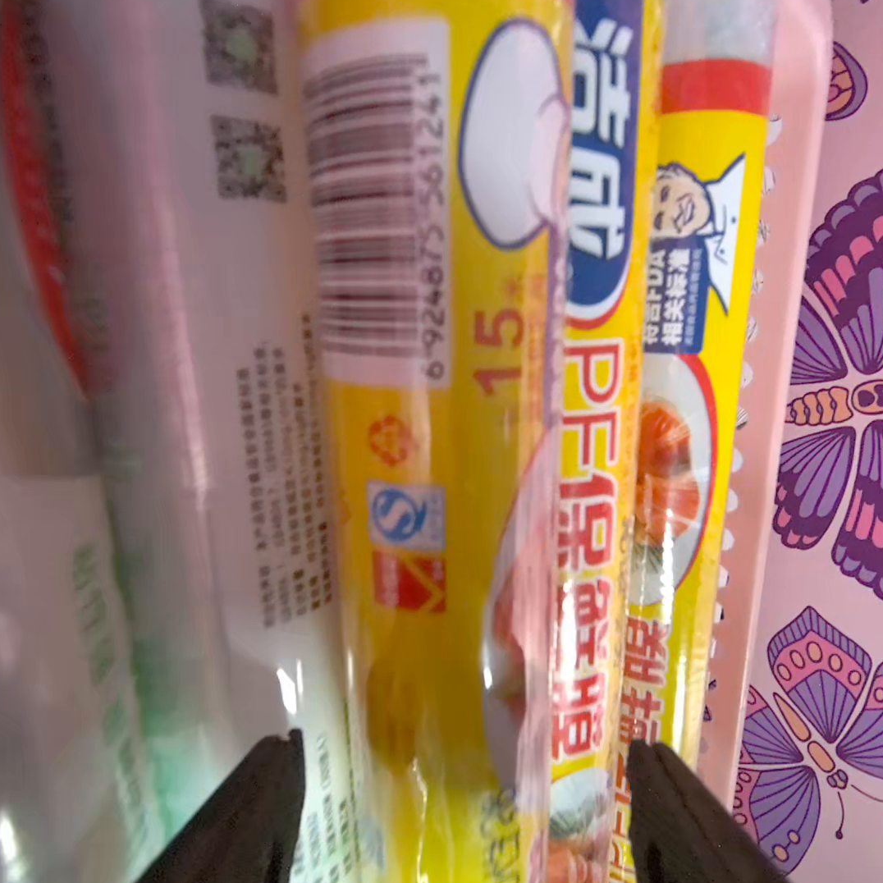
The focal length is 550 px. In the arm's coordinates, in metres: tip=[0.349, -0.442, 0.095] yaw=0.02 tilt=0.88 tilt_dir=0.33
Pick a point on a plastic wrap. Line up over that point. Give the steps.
Plastic wrap: pixel (436, 62)
Going straight down, the gripper lands at: (467, 770)
Gap right in the image ≈ -0.007 m
Gap up in the image ≈ 0.099 m
Image right, in the arm's axes = (cos(yaw), sin(yaw)) = (cos(0.02), sin(0.02)) = (1.000, 0.020)
Image up, in the arm's axes = (-sin(yaw), cos(yaw)) = (-0.020, 1.000)
Move = gap right · image right + gap up · image up = -0.007 · (1.000, 0.020) + 0.099 · (-0.020, 1.000) = (-0.009, 0.099) m
New position = tip + move = (0.349, -0.442) + (-0.009, 0.099) = (0.340, -0.343) m
Length of the move = √((-0.009)² + 0.099²) = 0.099 m
Lined up before the move (within 0.02 m)? 0.099 ≥ 0.02, so no
